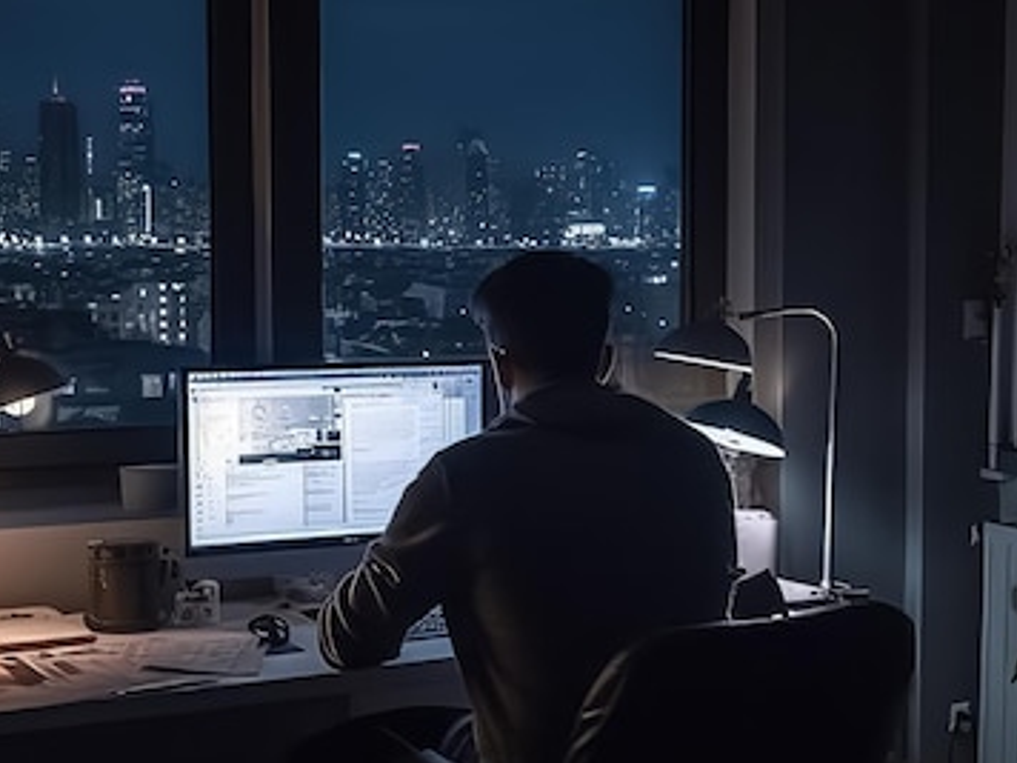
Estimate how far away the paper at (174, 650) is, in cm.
305.9
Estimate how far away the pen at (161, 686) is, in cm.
281.6
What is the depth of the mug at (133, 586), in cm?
320.7
